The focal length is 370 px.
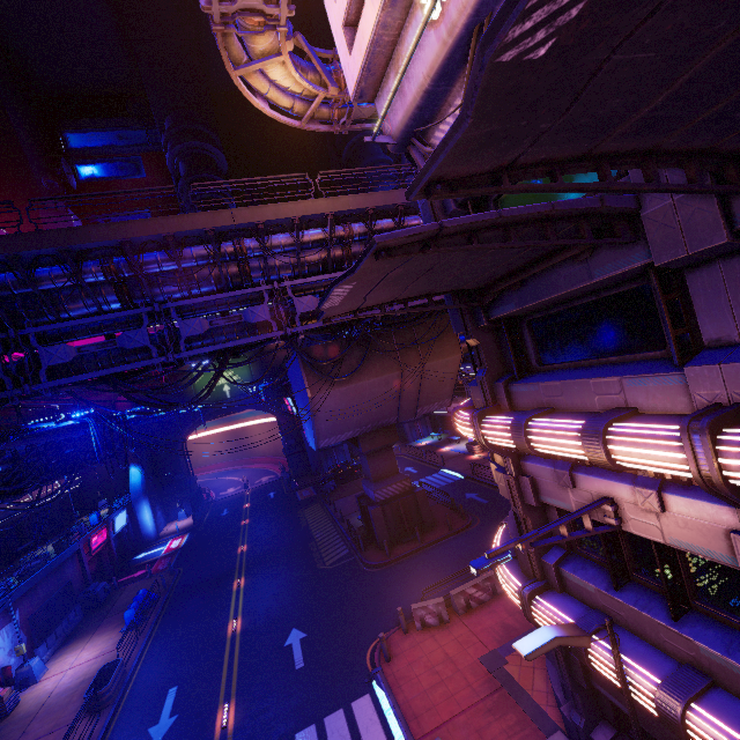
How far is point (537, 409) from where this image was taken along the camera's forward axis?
8109 mm

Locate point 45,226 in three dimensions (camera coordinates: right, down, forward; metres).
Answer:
(-38.35, -17.02, 43.75)

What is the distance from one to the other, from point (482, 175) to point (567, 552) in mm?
9716

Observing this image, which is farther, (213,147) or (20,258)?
(213,147)

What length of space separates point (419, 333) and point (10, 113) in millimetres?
63548

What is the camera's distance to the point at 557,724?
1072 cm

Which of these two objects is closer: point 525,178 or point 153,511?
point 525,178

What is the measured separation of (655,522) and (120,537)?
1812 inches

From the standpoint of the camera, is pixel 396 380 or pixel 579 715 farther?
pixel 396 380

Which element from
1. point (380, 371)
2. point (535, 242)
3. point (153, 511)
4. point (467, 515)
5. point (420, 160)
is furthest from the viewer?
point (153, 511)

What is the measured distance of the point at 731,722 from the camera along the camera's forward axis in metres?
5.61

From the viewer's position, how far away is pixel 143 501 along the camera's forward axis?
39625 mm

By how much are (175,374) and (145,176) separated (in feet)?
110

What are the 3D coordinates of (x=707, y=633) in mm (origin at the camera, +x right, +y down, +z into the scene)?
(5782, 4513, 6348)

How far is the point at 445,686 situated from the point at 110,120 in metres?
77.9

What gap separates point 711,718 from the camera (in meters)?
5.71

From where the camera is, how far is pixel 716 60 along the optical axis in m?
2.46

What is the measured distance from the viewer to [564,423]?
22.6 feet

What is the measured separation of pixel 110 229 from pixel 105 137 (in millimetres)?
60525

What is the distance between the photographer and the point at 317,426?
22.3 m

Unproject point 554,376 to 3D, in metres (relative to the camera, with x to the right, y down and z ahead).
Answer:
(4.00, 0.14, 8.03)

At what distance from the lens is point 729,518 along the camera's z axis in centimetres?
535

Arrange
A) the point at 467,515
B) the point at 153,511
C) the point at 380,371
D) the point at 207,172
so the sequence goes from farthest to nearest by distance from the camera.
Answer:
the point at 207,172 → the point at 153,511 → the point at 467,515 → the point at 380,371
